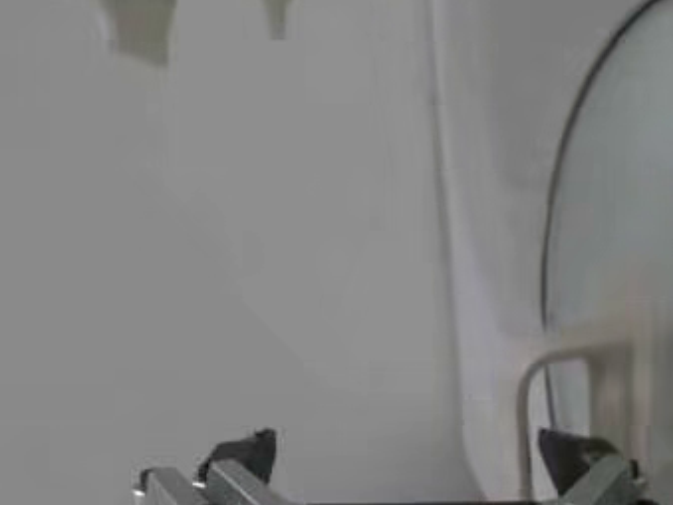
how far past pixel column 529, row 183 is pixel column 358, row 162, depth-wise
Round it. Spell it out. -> Twenty-three centimetres.
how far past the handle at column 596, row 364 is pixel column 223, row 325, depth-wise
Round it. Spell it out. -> Thirty-two centimetres.
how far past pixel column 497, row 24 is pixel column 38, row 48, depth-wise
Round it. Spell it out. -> Seventeen centimetres.
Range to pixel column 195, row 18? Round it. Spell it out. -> Fifty-seven centimetres.
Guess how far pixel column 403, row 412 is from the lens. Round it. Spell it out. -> Sixty-five centimetres.
